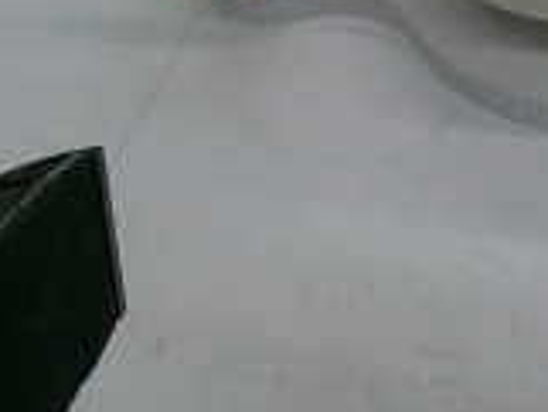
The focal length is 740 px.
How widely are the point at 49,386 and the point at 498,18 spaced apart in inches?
8.72

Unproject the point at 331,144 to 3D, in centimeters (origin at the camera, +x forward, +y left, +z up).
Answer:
(26.9, -2.2, 2.2)

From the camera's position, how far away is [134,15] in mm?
353

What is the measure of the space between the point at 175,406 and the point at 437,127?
0.409ft

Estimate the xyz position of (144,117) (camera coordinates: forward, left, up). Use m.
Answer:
(0.309, 0.051, 0.036)

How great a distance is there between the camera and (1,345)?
0.074m

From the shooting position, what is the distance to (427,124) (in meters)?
0.259

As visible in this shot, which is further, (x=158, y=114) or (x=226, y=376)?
(x=158, y=114)

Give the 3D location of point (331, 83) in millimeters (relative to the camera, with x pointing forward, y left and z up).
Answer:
(286, -23, 48)

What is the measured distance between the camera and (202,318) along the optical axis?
0.246 meters

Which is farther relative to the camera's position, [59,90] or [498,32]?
[59,90]

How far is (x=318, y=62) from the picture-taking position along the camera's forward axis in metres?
0.295

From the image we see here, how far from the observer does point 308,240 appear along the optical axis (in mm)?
249

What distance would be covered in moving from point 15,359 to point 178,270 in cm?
18.4

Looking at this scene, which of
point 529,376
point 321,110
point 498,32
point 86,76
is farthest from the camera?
point 86,76

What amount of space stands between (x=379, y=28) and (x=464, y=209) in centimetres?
9.6

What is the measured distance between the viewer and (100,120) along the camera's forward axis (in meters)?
0.317

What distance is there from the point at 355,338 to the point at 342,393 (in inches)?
0.65

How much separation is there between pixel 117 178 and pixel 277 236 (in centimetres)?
7.6

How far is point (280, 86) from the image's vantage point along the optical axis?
29.4 centimetres

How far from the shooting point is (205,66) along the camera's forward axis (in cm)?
31.6

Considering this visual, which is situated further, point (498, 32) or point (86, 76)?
point (86, 76)

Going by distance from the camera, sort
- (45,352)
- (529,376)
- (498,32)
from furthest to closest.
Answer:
(498,32)
(529,376)
(45,352)
